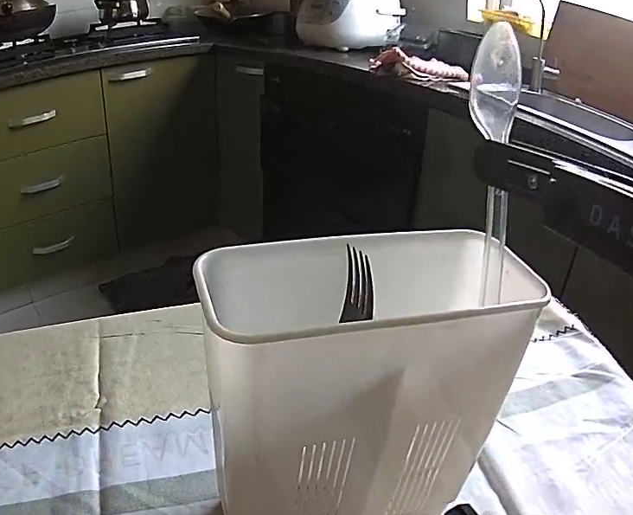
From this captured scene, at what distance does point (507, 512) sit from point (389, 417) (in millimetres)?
149

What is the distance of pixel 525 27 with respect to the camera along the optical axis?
1.386 metres

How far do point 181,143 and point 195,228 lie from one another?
1.125ft

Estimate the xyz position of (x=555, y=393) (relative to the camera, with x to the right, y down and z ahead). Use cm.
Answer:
(19.8, 9.9, 39.2)

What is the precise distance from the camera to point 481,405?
228 mm

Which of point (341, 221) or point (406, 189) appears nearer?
point (406, 189)

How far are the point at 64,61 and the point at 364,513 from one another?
1532mm

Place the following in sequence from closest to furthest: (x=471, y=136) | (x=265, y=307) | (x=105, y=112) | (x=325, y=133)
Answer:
(x=265, y=307) < (x=471, y=136) < (x=325, y=133) < (x=105, y=112)

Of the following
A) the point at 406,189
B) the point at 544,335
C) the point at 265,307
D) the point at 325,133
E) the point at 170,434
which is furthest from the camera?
the point at 325,133

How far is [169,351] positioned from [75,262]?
145.0 centimetres

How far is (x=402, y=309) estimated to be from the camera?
254 mm

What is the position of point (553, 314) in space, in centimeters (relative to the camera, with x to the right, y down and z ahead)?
(23.5, 4.5, 48.7)

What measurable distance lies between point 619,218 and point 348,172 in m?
1.255

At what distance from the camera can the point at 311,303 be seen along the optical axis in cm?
23.9

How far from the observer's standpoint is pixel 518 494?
30.1 centimetres

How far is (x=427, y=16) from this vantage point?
1.624 m

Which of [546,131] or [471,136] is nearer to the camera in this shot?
[546,131]

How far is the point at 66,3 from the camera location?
1728mm

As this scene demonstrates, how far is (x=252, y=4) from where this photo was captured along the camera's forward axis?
77.20 inches

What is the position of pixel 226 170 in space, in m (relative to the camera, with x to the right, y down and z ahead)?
(-0.306, -0.307, 1.837)

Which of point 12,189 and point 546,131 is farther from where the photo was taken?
point 12,189

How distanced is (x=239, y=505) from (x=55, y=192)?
5.064 feet

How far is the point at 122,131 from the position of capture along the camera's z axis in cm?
158.1
